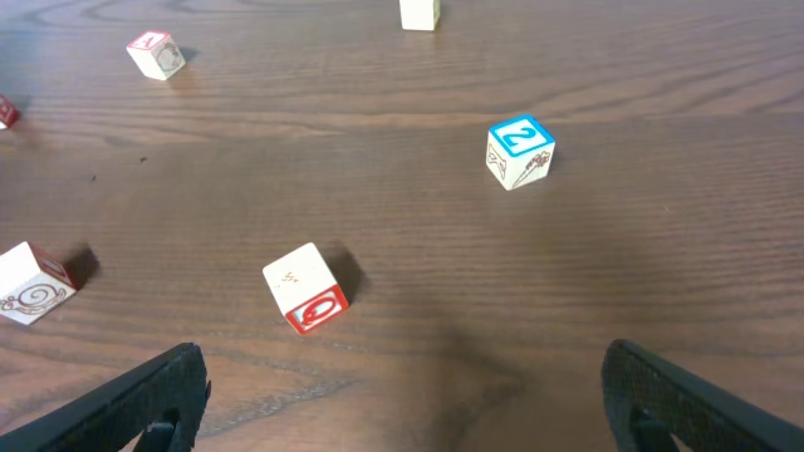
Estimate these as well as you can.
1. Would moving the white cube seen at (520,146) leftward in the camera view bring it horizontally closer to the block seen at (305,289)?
Yes
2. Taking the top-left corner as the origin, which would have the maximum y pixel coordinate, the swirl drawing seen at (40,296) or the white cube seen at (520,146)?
The swirl drawing
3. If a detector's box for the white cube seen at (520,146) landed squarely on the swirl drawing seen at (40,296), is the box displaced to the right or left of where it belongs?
Left
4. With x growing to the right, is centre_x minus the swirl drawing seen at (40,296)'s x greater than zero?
Yes
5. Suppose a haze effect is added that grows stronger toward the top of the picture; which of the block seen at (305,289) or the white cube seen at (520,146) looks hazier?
The white cube
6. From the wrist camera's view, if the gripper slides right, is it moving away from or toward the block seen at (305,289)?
Away from
